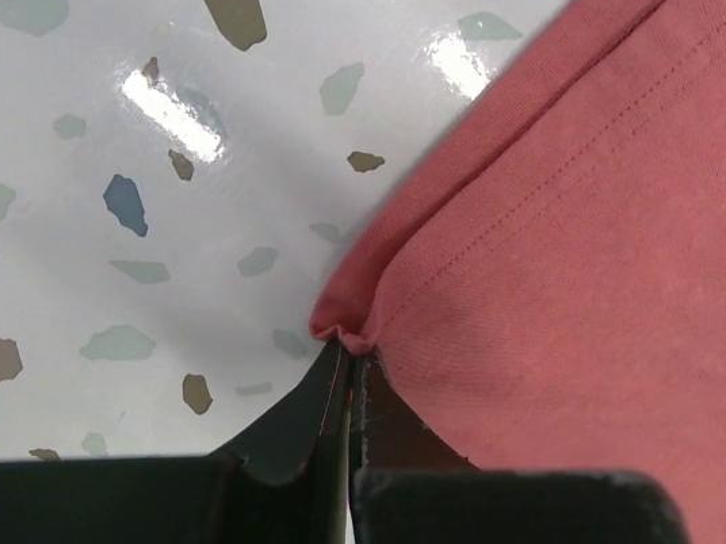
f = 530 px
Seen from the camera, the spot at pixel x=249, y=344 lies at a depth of 15.1 cm.
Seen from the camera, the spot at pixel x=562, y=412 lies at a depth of 16.4 cm.
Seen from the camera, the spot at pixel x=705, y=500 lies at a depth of 18.0 cm.
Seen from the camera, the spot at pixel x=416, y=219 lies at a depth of 13.8 cm.
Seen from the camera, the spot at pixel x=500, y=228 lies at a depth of 13.9 cm.
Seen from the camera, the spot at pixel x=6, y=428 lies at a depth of 15.8 cm.
